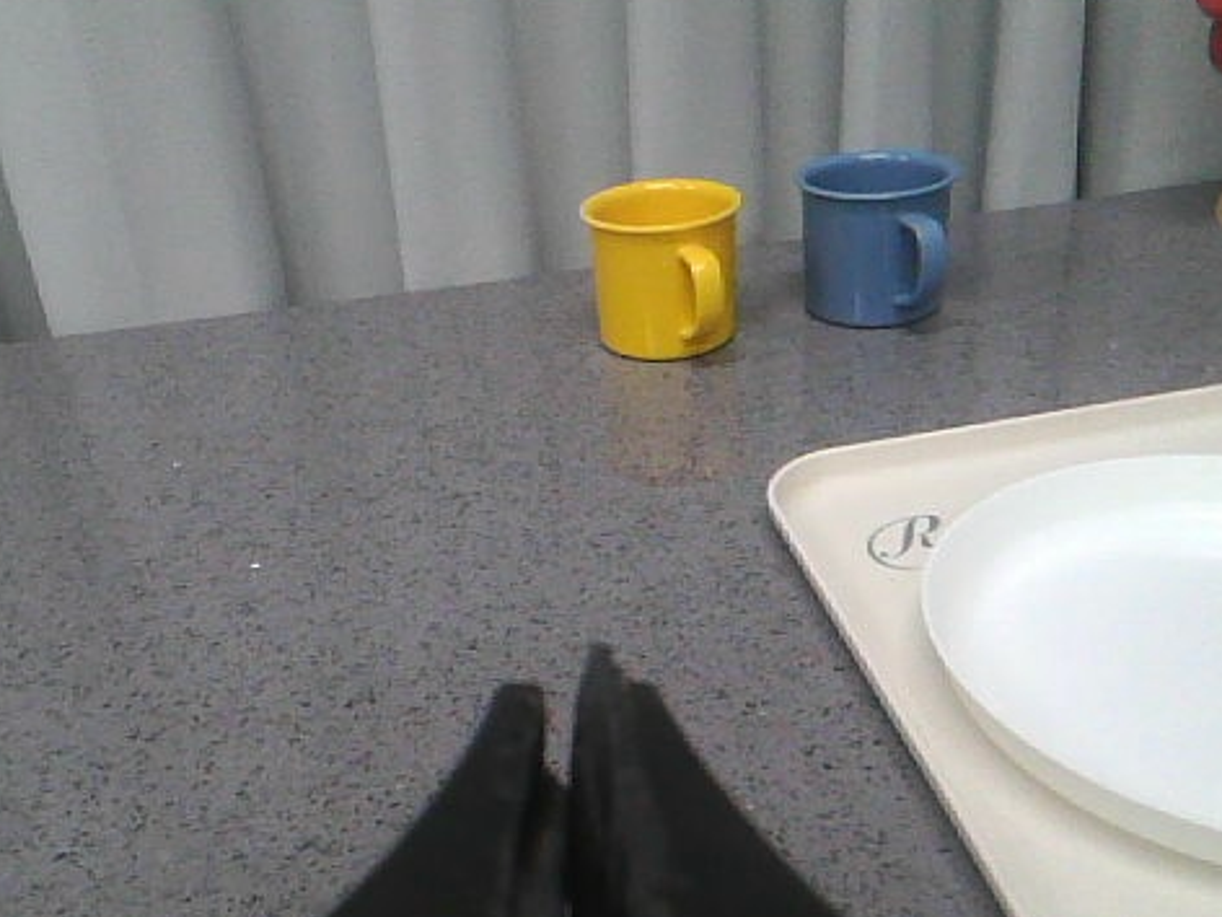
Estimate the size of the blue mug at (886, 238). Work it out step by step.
Physical size ≈ 7.2 cm
Edge pixels: (803, 238), (946, 238)
Size in pixels = 946 - 803 = 143 px
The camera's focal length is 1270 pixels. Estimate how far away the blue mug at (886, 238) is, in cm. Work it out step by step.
Distance from the camera = focal length × physical size / size in pixels = 1270 × 7.2 / 143 = 63.9 cm
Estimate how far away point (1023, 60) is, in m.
0.720
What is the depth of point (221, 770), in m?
0.369
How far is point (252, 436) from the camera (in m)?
0.574
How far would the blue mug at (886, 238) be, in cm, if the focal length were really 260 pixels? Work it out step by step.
Distance from the camera = focal length × physical size / size in pixels = 260 × 7.2 / 143 = 13.1 cm
